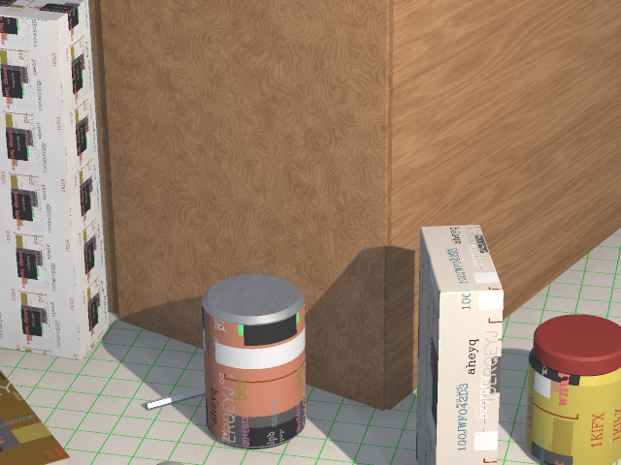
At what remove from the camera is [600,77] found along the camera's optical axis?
1.58 meters

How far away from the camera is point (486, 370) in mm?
1209

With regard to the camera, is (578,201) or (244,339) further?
(578,201)

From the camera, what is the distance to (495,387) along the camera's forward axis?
1.22 meters

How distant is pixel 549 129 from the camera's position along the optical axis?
1.53 metres

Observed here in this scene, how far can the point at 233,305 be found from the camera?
4.369 feet

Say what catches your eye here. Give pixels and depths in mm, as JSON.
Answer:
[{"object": "can", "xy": [254, 360], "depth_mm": 1328}, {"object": "box", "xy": [458, 348], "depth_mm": 1200}]

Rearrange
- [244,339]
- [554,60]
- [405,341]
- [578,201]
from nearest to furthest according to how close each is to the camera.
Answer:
[244,339] < [405,341] < [554,60] < [578,201]

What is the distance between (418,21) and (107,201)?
33.6cm

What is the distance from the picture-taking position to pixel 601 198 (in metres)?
1.65

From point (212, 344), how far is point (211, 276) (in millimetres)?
136

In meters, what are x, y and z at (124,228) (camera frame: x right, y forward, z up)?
(-0.149, 1.503, 0.004)

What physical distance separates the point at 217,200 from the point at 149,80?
0.343ft

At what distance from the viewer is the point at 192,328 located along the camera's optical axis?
150.0 cm

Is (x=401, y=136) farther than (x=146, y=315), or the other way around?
(x=146, y=315)

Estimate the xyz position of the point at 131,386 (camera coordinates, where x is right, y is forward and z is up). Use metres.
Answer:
(-0.139, 1.449, -0.119)

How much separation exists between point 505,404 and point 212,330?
24.1 cm

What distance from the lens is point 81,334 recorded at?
4.858 feet
